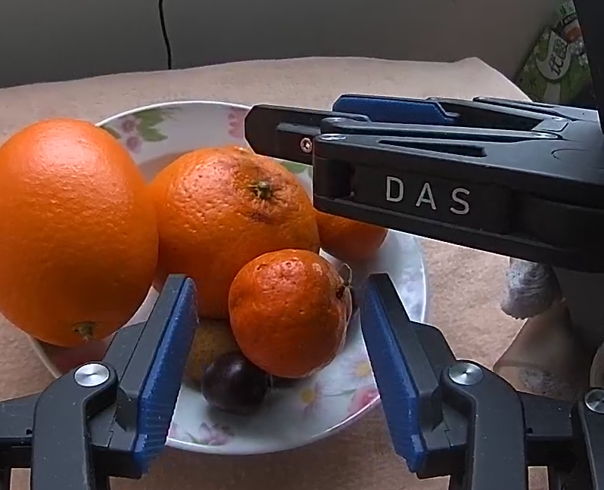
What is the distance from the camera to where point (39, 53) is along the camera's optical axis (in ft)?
1.18

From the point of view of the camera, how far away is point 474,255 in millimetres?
271

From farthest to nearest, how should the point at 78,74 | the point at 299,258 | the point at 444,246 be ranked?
the point at 78,74 > the point at 444,246 > the point at 299,258

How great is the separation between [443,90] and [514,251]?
342mm

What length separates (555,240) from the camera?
0.09m

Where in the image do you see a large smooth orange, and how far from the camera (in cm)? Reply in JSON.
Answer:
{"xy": [61, 231], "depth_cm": 11.4}

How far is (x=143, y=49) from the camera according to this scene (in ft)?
1.36

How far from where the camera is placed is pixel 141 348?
3.70 inches

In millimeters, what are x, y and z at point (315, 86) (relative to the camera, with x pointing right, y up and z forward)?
(11, 119, 336)

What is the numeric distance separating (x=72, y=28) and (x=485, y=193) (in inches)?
16.13

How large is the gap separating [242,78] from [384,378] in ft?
0.89

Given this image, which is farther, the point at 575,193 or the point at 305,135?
the point at 305,135

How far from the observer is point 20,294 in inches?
4.49

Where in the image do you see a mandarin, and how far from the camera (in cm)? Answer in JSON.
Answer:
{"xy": [288, 314], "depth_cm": 13.2}

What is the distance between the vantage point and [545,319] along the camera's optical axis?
0.14 meters

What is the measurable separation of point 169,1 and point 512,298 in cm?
40.1

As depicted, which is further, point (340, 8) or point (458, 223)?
point (340, 8)

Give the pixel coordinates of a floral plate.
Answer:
(398,262)

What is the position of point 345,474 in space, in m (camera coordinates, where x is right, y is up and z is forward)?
(0.018, -0.093, 0.171)

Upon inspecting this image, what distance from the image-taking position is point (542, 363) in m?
0.13
